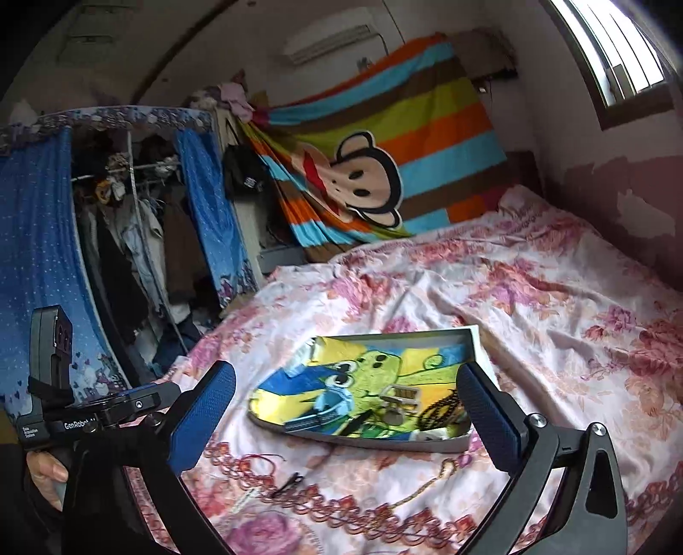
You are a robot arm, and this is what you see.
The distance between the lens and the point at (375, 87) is 134.2 cm.
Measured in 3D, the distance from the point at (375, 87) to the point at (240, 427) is 186.7 cm.
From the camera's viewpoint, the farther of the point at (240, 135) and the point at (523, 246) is the point at (240, 135).
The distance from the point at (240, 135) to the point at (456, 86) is 148.1 cm.
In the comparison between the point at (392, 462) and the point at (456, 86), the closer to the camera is the point at (392, 462).
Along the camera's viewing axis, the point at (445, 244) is 116.0 cm out.
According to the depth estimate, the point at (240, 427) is 38.1 cm from the camera.
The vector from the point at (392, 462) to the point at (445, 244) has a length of 107.1 cm.
